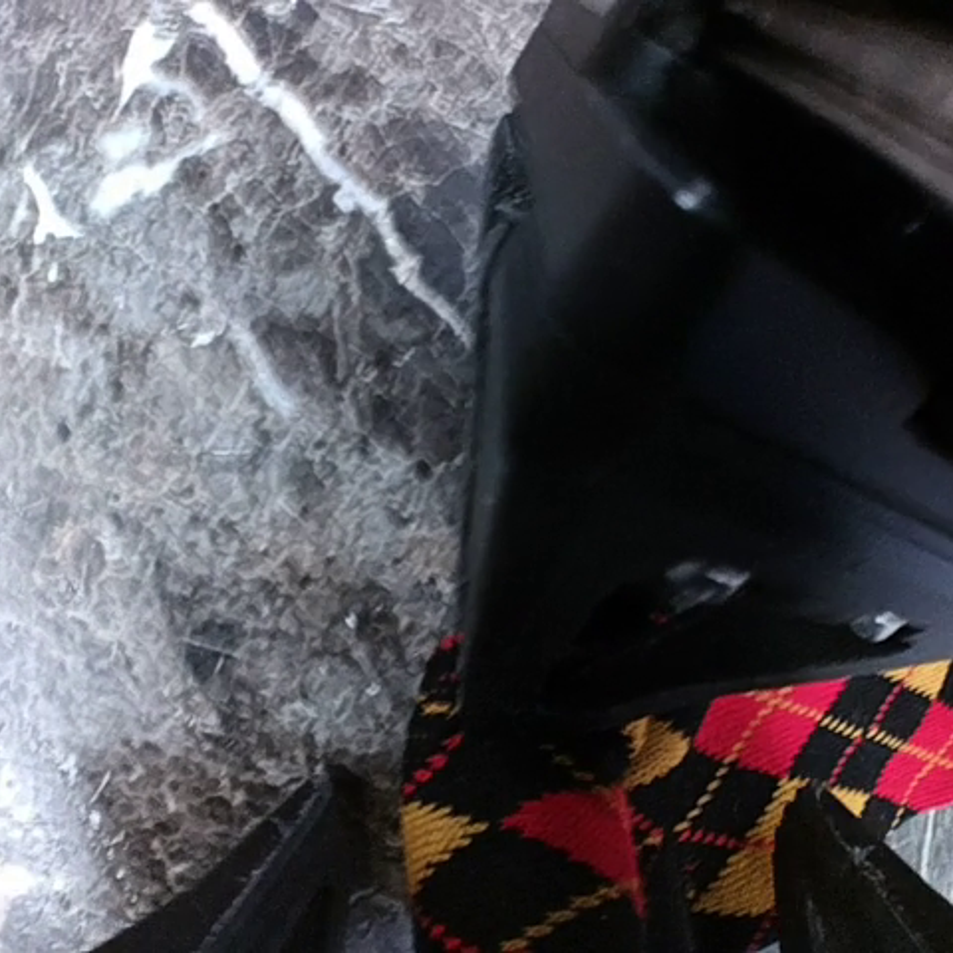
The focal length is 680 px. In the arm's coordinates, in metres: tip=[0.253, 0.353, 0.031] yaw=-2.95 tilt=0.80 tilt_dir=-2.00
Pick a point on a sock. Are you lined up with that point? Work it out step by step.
Sock: pixel (616, 822)
Spot straight below the gripper: (560, 821)
Error right in the image ≈ 0.004 m
Error up in the image ≈ 0.002 m
Image right, in the arm's axes = (cos(yaw), sin(yaw)) = (cos(-2.95), sin(-2.95)) = (-0.982, -0.190)
Image up, in the arm's axes = (-sin(yaw), cos(yaw)) = (0.190, -0.982)
Move = error right × image right + error up × image up = 0.004 × (-0.982, -0.190) + 0.002 × (0.190, -0.982) = (-0.004, -0.003) m
New position = tip + move = (0.253, 0.353) + (-0.004, -0.003) = (0.249, 0.350) m
Length of the move = √((-0.004)² + (-0.003)²) = 0.005 m
Lined up (within 0.02 m)? 0.005 < 0.02, so yes
